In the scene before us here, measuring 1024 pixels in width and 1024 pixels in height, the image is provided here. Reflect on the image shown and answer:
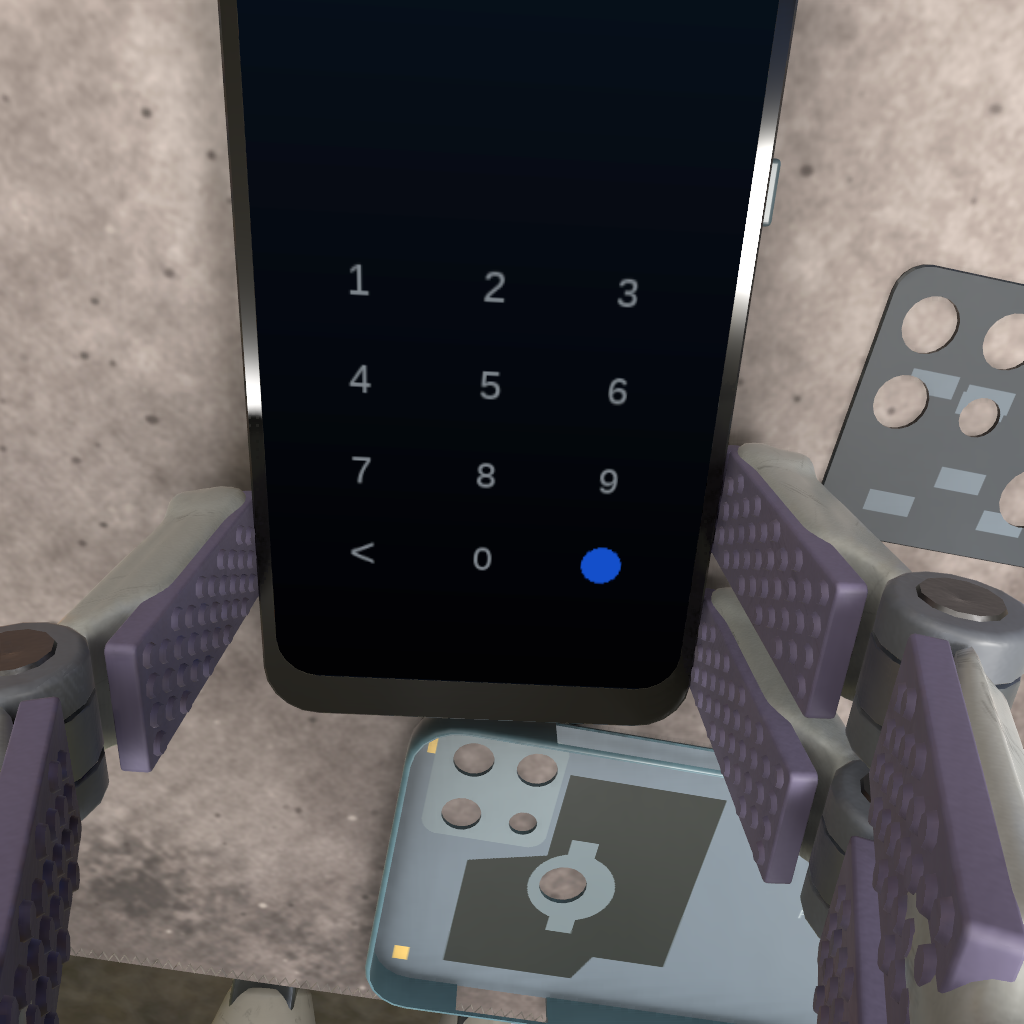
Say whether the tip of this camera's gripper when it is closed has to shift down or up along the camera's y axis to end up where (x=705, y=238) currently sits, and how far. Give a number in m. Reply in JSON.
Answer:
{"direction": "up", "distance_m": 0.051}

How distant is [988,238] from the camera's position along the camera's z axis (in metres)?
0.13

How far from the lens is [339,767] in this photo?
0.17 m

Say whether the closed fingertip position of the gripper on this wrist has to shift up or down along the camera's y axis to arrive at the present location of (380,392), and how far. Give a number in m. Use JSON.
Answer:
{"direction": "up", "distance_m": 0.031}

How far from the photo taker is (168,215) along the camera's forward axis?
0.13 meters

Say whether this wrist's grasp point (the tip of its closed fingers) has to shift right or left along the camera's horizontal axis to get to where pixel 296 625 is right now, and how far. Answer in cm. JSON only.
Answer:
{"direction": "left", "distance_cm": 3.1}

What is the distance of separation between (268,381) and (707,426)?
66 millimetres

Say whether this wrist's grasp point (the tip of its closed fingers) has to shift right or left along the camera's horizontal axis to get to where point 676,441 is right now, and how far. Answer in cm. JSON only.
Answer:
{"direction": "right", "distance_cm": 3.0}

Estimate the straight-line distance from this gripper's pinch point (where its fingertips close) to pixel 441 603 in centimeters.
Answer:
1.3

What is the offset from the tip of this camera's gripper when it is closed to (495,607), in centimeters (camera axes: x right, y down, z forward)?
(0.2, 0.3, 1.1)

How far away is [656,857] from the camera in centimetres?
18.0

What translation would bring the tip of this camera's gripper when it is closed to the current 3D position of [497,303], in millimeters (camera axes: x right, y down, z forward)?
(3, -43, -8)

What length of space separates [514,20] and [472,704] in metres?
0.10

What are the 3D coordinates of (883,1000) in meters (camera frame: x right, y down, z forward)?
(0.033, 0.043, 0.075)

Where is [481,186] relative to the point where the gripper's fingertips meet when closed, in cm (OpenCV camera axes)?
(0.0, -5.7, -1.4)

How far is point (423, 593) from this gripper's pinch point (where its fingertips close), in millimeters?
14

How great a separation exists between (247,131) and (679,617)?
9.7 cm

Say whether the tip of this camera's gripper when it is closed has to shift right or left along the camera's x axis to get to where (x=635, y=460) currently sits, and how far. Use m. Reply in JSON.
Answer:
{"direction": "right", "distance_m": 0.024}

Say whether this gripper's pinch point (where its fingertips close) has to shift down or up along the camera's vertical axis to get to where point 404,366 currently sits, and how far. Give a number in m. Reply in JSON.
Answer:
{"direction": "up", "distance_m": 0.034}

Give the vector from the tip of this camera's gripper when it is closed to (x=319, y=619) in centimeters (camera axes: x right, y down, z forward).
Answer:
(-2.7, 0.5, 1.1)
